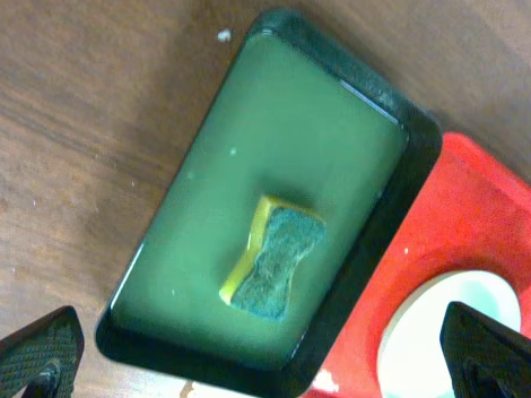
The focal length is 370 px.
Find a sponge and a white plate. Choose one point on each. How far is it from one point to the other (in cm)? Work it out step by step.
Sponge: pixel (287, 227), depth ≈ 29.1 cm
White plate: pixel (412, 370), depth ≈ 39.7 cm
Offset across the image ≈ 21.9 cm
Depth offset = 39.7 - 29.1 = 10.6 cm
Total distance = sqrt(offset across the image^2 + depth offset^2) = sqrt(21.9^2 + 10.6^2) = 24.3 cm
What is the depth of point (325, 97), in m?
0.303
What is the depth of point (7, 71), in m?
0.234
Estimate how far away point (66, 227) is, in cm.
26.4
